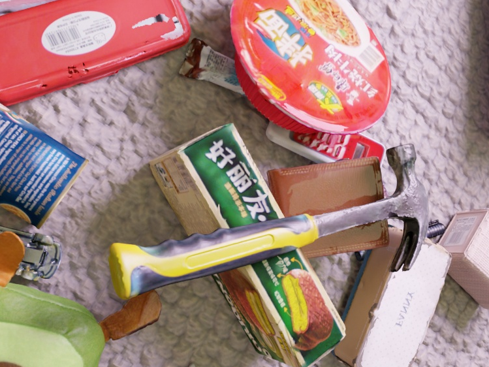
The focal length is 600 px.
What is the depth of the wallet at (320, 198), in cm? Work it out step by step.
Opposite edges: (273, 196), (382, 182)
True span ≈ 11.9 cm
Span in the image = √((382 − 273)² + (196 − 182)²) = 110 px
Distance = focal length × true span / span in the image = 600 × 11.9 / 110 = 64.9 cm
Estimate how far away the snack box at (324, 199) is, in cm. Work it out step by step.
Opposite edges: (270, 192), (383, 192)
True span ≈ 12.9 cm
Span in the image = 383 − 270 = 113 px
Distance = focal length × true span / span in the image = 600 × 12.9 / 113 = 68.5 cm
